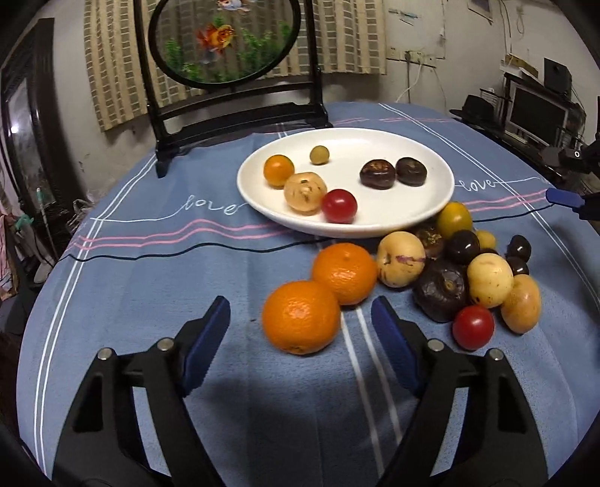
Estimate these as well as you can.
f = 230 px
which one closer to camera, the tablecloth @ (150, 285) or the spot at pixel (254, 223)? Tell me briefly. The tablecloth @ (150, 285), by the look of it.
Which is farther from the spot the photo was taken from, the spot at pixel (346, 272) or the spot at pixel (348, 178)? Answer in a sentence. The more distant is the spot at pixel (348, 178).
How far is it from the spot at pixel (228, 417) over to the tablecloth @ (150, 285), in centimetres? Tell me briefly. Approximately 13.5 centimetres.
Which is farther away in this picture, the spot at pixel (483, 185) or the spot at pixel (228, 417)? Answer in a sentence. The spot at pixel (483, 185) is farther.
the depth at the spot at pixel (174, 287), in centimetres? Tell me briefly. Close to 17.2 centimetres.
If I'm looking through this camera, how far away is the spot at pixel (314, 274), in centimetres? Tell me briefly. About 15.0 centimetres from the camera.
